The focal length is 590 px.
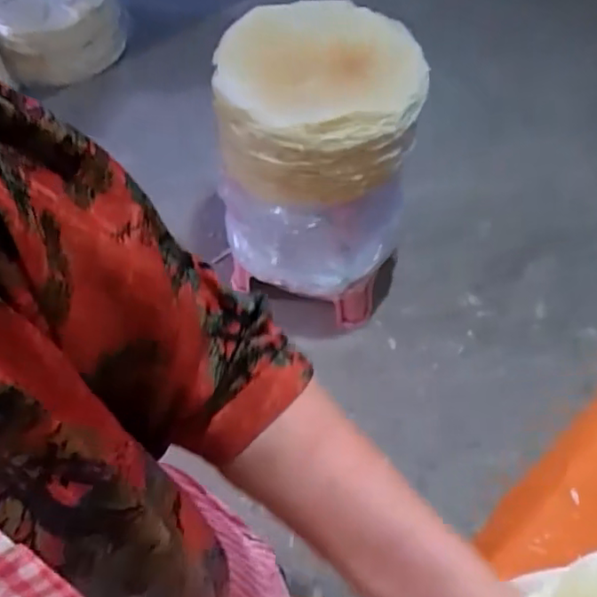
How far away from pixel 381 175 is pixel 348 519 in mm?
882

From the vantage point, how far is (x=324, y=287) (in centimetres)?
132.8

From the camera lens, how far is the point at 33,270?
0.747ft

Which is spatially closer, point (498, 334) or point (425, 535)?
point (425, 535)

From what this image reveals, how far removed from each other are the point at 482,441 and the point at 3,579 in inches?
50.49

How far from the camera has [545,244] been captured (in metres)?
1.655

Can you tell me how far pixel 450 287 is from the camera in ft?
5.156

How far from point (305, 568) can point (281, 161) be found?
0.825 meters

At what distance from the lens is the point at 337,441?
352mm

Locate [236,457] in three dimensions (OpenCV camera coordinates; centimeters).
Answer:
(-3.7, 9.5, 36.3)

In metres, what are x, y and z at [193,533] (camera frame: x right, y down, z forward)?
(-0.056, 0.127, 0.329)

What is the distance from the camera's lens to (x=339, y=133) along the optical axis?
1.017 m

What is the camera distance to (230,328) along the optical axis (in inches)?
14.06

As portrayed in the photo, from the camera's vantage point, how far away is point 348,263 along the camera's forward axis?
1.313 m

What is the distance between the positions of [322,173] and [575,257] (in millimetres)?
907

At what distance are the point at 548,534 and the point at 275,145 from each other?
0.762m

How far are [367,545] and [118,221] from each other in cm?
21.5

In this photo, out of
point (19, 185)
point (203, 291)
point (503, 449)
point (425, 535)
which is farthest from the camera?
point (503, 449)

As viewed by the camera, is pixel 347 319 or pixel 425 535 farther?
pixel 347 319

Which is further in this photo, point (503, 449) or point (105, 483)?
point (503, 449)

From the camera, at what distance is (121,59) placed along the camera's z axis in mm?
2382

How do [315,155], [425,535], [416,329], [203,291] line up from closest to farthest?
[425,535] → [203,291] → [315,155] → [416,329]

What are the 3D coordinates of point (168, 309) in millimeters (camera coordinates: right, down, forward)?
(-61, 5, 285)
